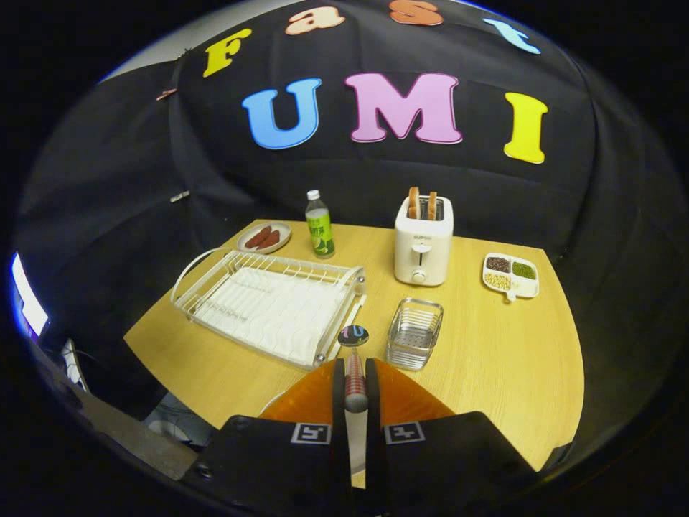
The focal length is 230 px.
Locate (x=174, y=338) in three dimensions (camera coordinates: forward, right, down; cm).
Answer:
(43.3, -42.5, 21.7)

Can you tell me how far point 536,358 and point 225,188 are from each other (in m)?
1.206

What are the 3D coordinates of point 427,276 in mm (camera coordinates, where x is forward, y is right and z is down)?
(471, 174, 42)

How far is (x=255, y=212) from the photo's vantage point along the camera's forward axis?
0.968 metres

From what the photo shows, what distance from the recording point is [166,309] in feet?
1.727

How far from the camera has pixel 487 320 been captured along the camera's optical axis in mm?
382

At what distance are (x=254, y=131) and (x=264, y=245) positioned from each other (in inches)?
19.82

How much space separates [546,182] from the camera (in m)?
0.537

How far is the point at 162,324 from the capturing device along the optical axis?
1.556ft

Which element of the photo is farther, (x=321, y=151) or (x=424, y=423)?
(x=321, y=151)

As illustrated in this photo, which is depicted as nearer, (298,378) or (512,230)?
(298,378)

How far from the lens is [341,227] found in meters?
0.783

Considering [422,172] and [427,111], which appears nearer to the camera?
[427,111]

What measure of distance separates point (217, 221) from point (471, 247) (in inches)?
41.47

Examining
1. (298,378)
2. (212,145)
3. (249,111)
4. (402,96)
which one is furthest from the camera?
(212,145)

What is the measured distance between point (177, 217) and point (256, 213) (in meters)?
0.383

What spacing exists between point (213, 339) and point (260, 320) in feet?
0.411

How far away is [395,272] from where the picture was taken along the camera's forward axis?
0.528m

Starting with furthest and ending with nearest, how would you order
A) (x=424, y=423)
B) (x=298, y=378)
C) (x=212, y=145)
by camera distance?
(x=212, y=145)
(x=298, y=378)
(x=424, y=423)

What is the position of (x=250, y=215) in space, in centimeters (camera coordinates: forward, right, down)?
(98.6, -42.5, -22.2)

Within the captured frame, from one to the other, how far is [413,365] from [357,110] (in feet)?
2.523

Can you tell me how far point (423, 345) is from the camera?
1.142 feet

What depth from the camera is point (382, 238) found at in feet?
2.267
